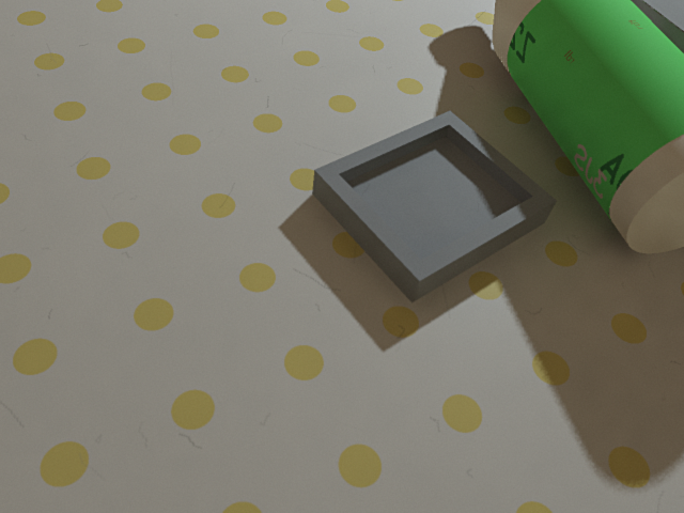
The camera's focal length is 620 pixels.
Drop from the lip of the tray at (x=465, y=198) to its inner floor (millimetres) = 8
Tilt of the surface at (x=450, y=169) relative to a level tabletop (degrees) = 0
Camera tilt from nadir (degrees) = 38
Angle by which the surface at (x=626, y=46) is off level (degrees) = 20
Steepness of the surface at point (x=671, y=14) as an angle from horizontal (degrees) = 1
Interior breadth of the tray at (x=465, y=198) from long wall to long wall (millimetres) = 58
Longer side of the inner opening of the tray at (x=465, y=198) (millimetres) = 70
